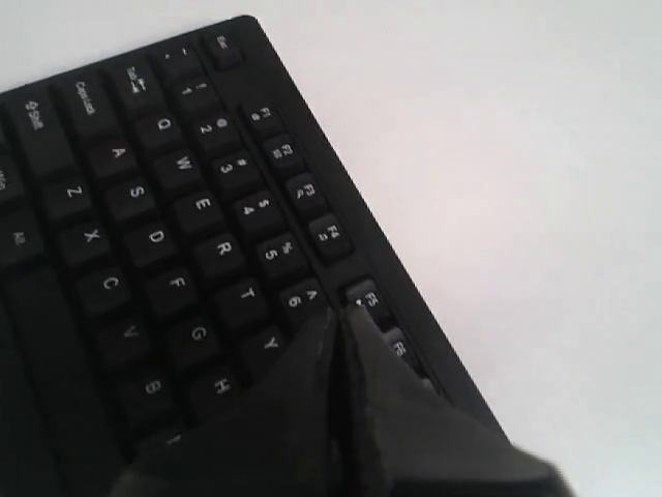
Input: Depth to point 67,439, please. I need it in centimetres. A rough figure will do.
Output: 15 centimetres
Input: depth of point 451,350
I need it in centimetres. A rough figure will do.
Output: 17 centimetres
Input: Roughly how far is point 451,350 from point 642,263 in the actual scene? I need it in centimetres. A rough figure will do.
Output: 11 centimetres
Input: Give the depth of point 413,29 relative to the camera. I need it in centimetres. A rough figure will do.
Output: 26 centimetres
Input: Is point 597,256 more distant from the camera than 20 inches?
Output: No
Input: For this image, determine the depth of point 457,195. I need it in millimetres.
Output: 224 millimetres
